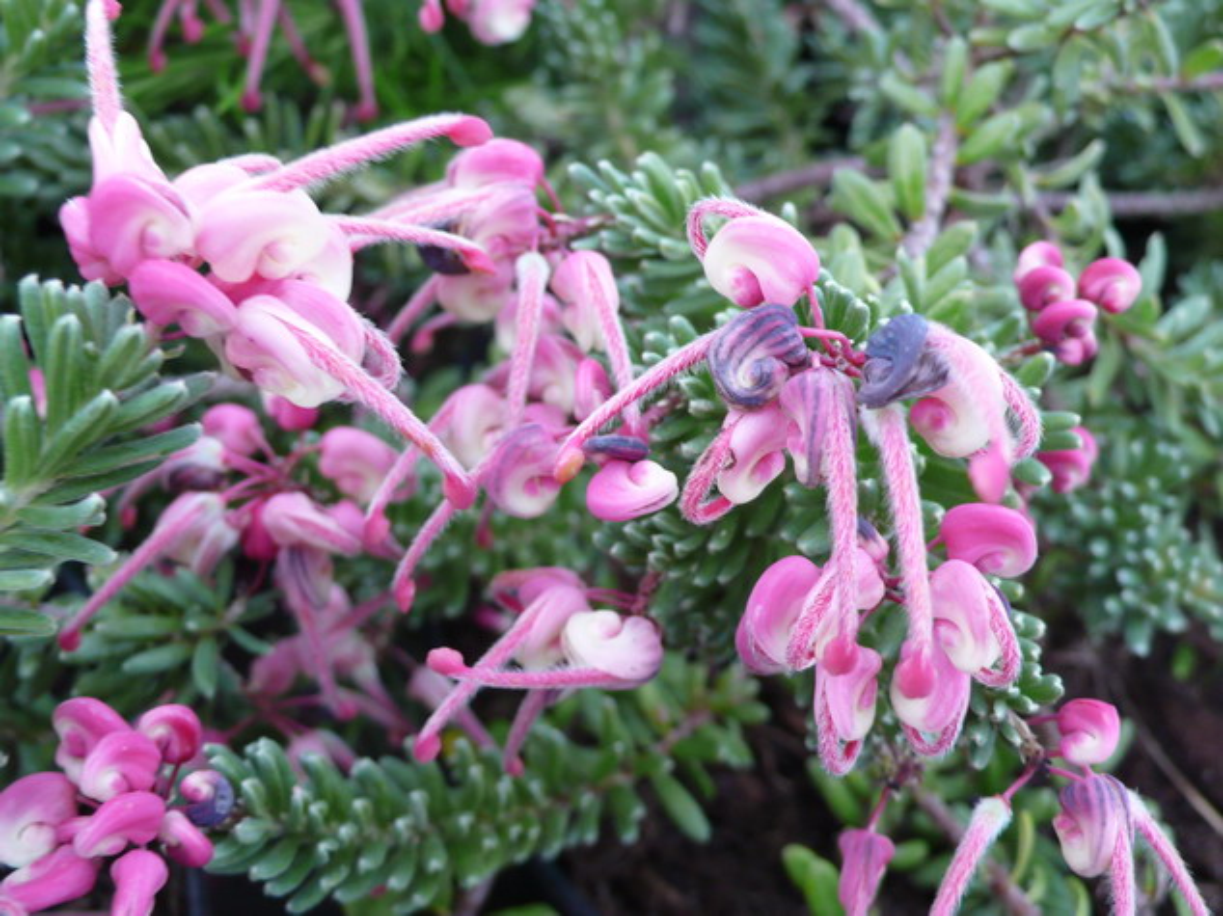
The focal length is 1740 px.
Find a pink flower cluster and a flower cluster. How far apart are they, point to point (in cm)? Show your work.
Pink flower cluster: pixel (546, 652), depth ≈ 13.5 cm
Flower cluster: pixel (824, 454), depth ≈ 11.5 cm
Offset in the image plane ≈ 2.4 cm
Depth offset = 13.5 − 11.5 = 2.0 cm
Total distance = √(offset in the image plane² + depth offset²) = √(2.4² + 2.0²) = 3.1 cm
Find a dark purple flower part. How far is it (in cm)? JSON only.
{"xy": [757, 355], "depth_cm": 11.5}
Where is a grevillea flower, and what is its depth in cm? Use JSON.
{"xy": [753, 255], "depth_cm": 12.0}
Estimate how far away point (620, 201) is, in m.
0.15
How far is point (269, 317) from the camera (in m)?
0.12
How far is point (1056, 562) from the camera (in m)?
0.20
